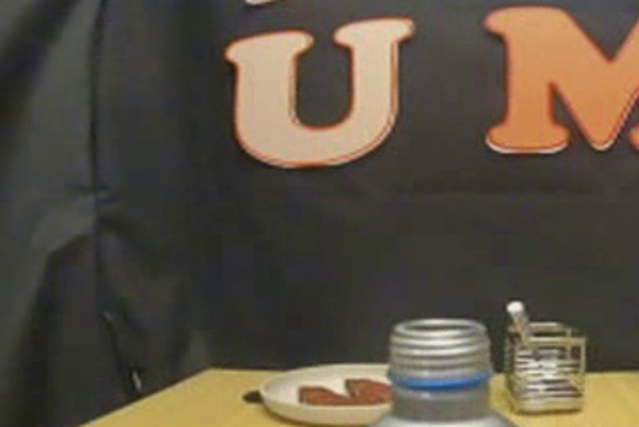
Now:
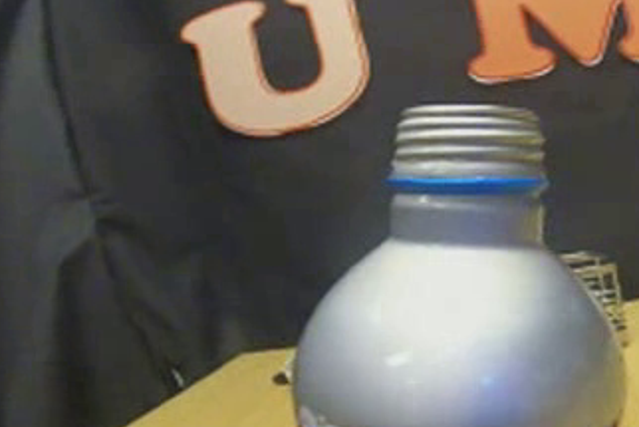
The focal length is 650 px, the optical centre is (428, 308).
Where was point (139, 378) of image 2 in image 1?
[101, 375]
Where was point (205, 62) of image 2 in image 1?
[241, 84]
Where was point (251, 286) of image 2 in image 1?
[230, 307]
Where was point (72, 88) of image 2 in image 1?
[105, 83]
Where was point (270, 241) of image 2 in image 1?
[262, 265]
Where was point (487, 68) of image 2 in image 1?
[504, 137]
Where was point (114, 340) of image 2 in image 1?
[84, 335]
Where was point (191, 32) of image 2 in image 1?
[236, 53]
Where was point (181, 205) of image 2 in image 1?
[184, 216]
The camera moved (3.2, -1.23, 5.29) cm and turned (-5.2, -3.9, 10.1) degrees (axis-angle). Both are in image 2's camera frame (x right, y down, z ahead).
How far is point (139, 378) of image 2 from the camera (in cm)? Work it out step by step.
Same point in image 1: (101, 375)
Lens distortion: too large to triangulate
Depth by eye ≈ 115.5 cm
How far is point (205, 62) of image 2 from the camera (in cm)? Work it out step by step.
Same point in image 1: (241, 84)
Lens distortion: too large to triangulate
Depth by eye ≈ 102.8 cm
